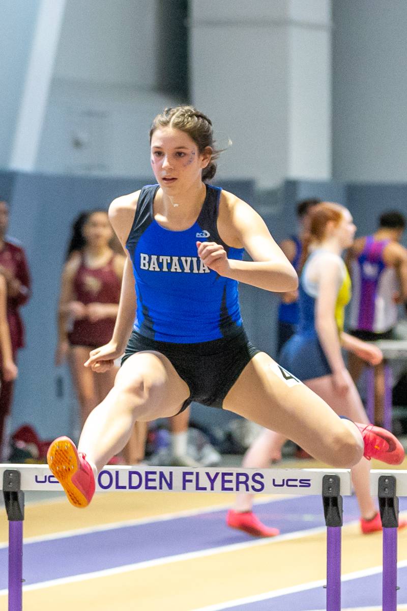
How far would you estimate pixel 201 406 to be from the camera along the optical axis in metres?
20.6

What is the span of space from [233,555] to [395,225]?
8.18 meters

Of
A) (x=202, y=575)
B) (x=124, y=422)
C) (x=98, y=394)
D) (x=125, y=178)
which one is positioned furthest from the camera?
(x=125, y=178)

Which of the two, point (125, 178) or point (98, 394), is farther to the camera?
point (125, 178)

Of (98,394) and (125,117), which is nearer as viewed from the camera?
(98,394)

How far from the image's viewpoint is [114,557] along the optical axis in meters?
12.3

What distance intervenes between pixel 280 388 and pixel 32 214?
37.2ft

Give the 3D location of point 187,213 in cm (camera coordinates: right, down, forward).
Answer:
(-6, -33, 823)

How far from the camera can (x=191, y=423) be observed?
65.6 ft

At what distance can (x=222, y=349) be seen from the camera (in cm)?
846

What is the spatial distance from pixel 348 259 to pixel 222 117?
3.37 meters

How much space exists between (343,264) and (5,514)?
2.75 m

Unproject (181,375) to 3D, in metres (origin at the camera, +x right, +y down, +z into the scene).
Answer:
(-0.08, 0.25, 8.39)

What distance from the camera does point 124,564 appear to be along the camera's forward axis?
39.2 feet

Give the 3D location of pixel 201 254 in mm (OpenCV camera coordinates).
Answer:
(-6, -158, 7227)

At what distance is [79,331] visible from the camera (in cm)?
1731

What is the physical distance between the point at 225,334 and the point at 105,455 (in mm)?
1131

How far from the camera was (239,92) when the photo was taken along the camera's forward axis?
23.7m

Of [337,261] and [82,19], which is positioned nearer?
[337,261]

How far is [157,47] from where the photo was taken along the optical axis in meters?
24.7

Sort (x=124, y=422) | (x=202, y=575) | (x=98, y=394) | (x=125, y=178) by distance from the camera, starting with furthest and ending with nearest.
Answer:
(x=125, y=178), (x=98, y=394), (x=202, y=575), (x=124, y=422)

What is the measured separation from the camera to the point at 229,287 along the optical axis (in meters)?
8.49

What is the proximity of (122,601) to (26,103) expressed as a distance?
933cm
